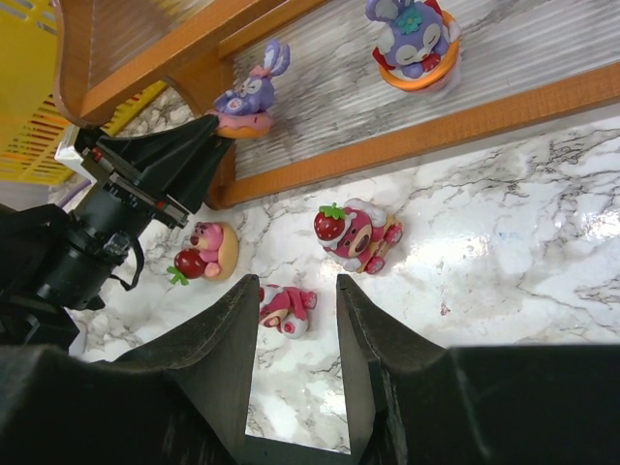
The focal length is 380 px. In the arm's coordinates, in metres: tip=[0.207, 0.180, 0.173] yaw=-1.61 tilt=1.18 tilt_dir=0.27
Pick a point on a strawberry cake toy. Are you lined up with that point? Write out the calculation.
Strawberry cake toy: at (356, 232)
Where the gripper would land if lowered straight down: (434, 297)
Error right in the image ≈ -0.036 m
Error up in the image ≈ 0.044 m
Image right, in the arm's axes = (cos(yaw), sin(yaw)) = (cos(-1.61), sin(-1.61)) = (-0.039, -0.999)
Image up, in the arm's axes = (-sin(yaw), cos(yaw)) = (0.999, -0.039)
Move = error right * image right + error up * image up = -0.036 * (-0.039, -0.999) + 0.044 * (0.999, -0.039) = (0.045, 0.034) m
Target = tip + move = (0.207, 0.180) + (0.045, 0.034) = (0.252, 0.214) m
Distance to move = sqrt(0.045^2 + 0.034^2) = 0.056 m
Lined up (within 0.02 m)? 0.056 >= 0.02, so no
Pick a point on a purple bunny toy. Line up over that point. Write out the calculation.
Purple bunny toy: at (250, 97)
Where the gripper would land if lowered straight down: (434, 297)
Error right in the image ≈ -0.122 m
Error up in the image ≈ 0.171 m
Image right, in the arm's axes = (cos(yaw), sin(yaw)) = (cos(-1.61), sin(-1.61)) = (-0.039, -0.999)
Image up, in the arm's axes = (-sin(yaw), cos(yaw)) = (0.999, -0.039)
Move = error right * image right + error up * image up = -0.122 * (-0.039, -0.999) + 0.171 * (0.999, -0.039) = (0.176, 0.115) m
Target = tip + move = (0.207, 0.180) + (0.176, 0.115) = (0.383, 0.295) m
Distance to move = sqrt(0.176^2 + 0.115^2) = 0.210 m
Lined up already (within 0.02 m)? 0.210 >= 0.02, so no
